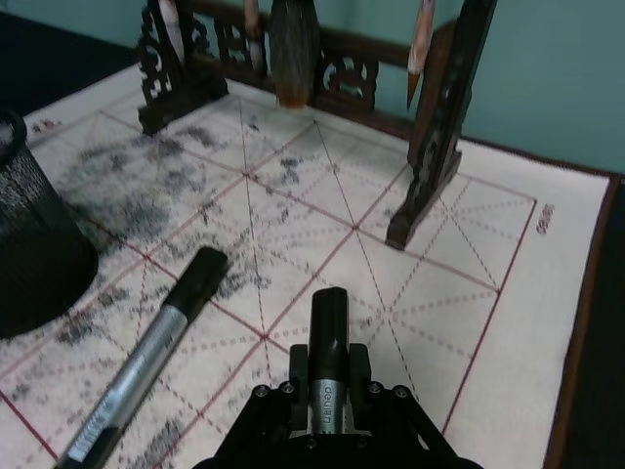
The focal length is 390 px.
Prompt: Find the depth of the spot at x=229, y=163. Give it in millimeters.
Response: 315 mm or so.

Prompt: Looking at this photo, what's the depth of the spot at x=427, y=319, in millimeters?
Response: 215 mm from the camera.

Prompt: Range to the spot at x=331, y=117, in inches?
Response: I'd say 14.3 in.

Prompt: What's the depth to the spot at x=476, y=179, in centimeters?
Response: Roughly 29.7 cm.

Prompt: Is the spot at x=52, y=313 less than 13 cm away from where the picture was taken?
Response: no

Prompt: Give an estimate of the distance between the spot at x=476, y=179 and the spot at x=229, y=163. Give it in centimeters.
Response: They're about 19.6 cm apart.

